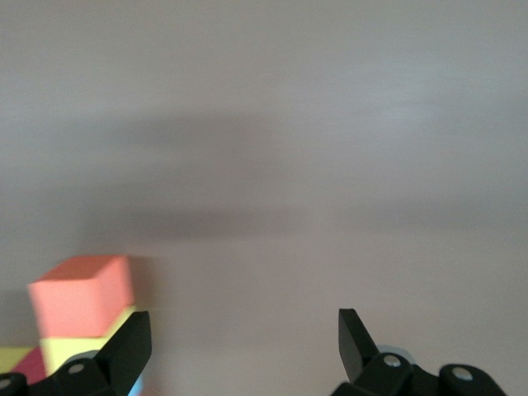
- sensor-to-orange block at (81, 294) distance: 304 millimeters
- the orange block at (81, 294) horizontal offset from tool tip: 165 millimeters to the left
